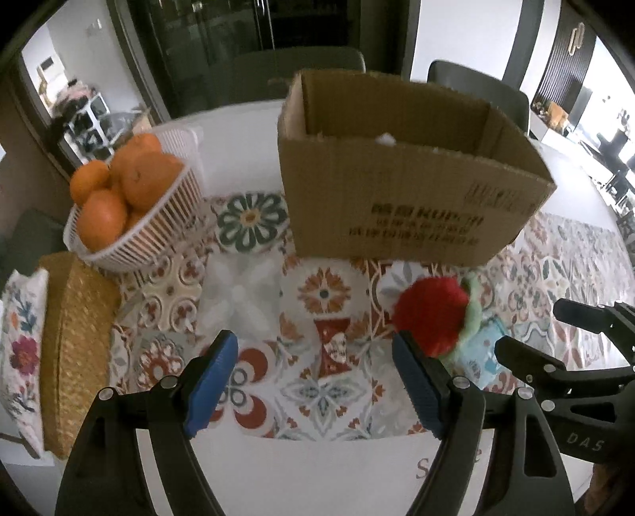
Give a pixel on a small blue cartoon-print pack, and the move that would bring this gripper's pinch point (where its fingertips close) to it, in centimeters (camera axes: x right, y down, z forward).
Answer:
[482,357], offset (16.4, 5.1, 5.5)

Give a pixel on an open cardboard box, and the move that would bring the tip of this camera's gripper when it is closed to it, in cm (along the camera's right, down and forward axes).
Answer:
(401, 206), offset (6.7, -8.3, 4.5)

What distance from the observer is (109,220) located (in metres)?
0.192

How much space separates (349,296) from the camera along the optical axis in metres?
0.249

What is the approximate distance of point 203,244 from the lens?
28.5cm

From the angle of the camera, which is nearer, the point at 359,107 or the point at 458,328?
the point at 458,328

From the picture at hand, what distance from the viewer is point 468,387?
6.5 cm

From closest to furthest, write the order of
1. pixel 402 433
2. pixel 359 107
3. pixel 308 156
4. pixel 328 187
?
pixel 308 156, pixel 328 187, pixel 402 433, pixel 359 107

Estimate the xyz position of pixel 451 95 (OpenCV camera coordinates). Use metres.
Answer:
(0.152, -0.196, 0.188)

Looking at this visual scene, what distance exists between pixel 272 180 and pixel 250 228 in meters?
0.084

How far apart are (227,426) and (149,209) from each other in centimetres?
24.7

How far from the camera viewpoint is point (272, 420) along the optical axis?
199 mm

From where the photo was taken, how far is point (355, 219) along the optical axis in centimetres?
19.7

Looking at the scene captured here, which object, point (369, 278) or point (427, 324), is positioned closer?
point (427, 324)

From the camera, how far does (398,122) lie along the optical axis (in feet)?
0.773

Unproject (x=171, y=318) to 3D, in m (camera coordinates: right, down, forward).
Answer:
(-0.166, 0.056, 0.245)

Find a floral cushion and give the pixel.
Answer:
(20,349)

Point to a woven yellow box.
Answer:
(72, 349)

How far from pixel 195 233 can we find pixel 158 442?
0.950 feet

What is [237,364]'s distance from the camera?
223mm

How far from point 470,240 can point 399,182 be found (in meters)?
0.112
